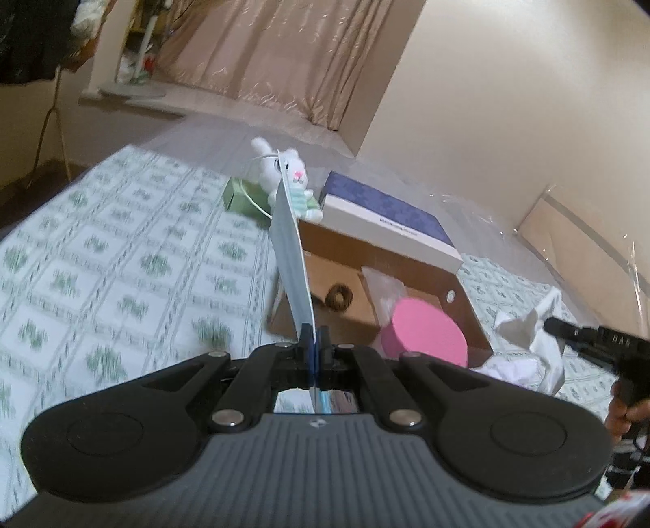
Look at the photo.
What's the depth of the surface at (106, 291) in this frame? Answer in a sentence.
Relative to the camera, the surface at (106, 291) sits at a depth of 30.2 cm.
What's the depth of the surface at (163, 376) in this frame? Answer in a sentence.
Relative to the camera, the surface at (163, 376) sits at a depth of 7.4 cm.
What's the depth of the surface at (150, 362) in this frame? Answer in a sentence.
Relative to the camera, the surface at (150, 362) sits at a depth of 26.4 cm.
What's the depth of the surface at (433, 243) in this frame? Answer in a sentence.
Relative to the camera, the surface at (433, 243) sits at a depth of 67.0 cm.
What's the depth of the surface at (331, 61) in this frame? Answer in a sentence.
Relative to the camera, the surface at (331, 61) sits at a depth of 171.8 cm.
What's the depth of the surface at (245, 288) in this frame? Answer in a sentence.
Relative to the camera, the surface at (245, 288) sits at a depth of 41.6 cm.
